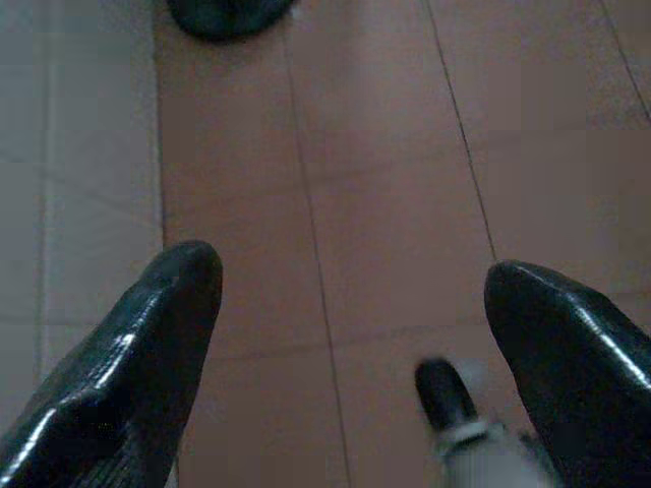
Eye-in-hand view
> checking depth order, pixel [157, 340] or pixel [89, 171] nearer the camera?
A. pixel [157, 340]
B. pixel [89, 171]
A. pixel [157, 340]
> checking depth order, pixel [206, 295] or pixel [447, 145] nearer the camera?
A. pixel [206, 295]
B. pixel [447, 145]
A. pixel [206, 295]
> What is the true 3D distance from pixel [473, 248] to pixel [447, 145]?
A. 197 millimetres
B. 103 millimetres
A. 197 millimetres
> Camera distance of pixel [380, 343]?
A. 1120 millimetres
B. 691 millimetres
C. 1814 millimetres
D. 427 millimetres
B. 691 millimetres
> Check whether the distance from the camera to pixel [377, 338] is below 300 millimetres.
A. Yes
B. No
B. No
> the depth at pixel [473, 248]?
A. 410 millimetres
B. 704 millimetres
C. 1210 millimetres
B. 704 millimetres
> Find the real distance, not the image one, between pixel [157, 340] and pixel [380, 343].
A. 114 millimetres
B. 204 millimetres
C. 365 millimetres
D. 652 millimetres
D. 652 millimetres
